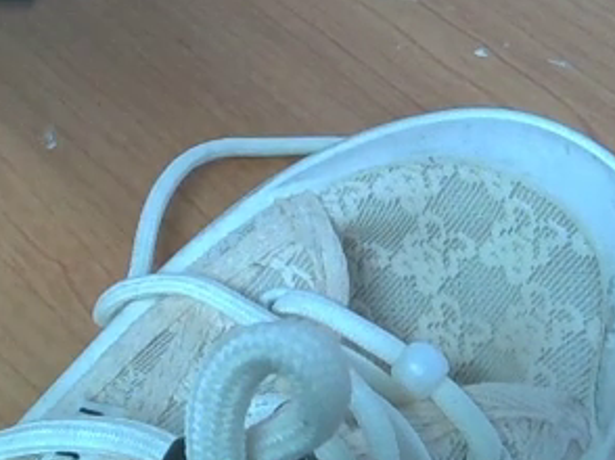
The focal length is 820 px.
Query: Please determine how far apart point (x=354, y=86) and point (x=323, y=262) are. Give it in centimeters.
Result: 10.2
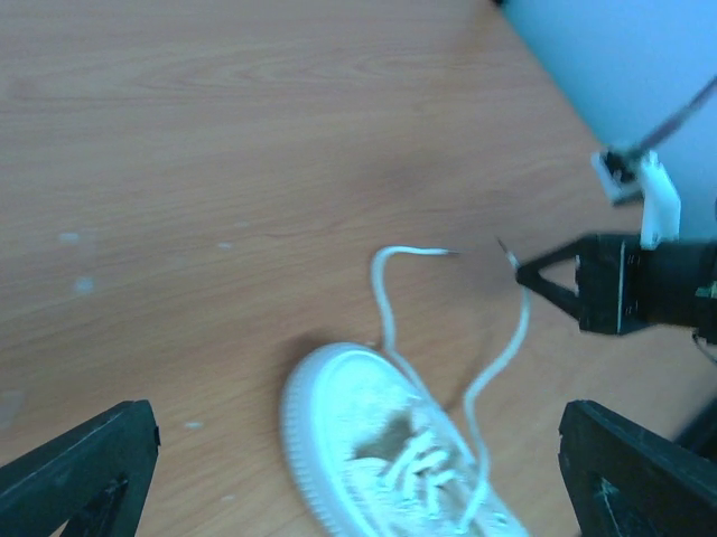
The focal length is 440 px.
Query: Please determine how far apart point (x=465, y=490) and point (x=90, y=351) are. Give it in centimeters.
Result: 25.1
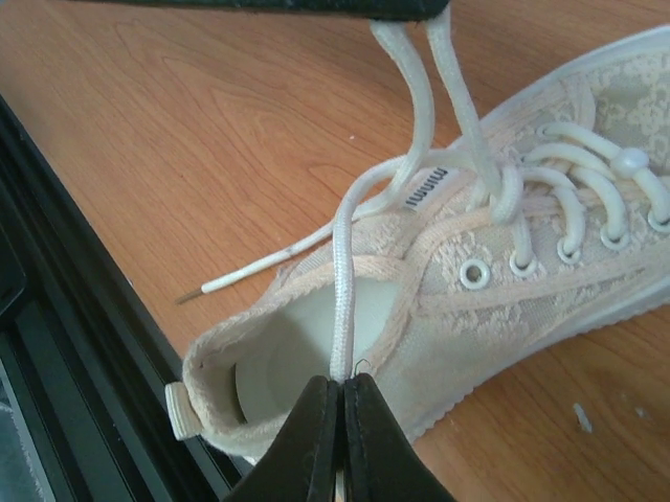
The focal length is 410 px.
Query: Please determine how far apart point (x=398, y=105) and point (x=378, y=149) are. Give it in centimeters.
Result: 2.9
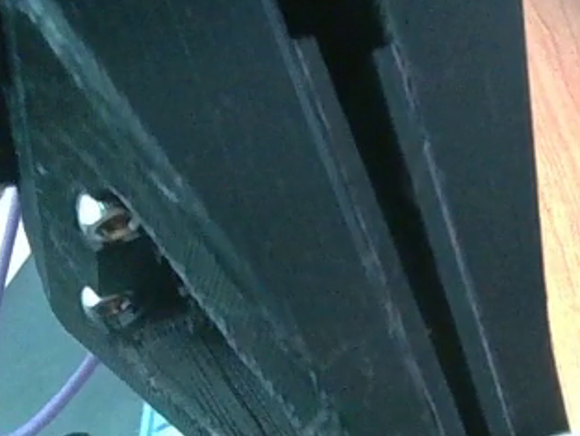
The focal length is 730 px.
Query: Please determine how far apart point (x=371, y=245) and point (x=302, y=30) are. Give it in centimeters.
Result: 3.0
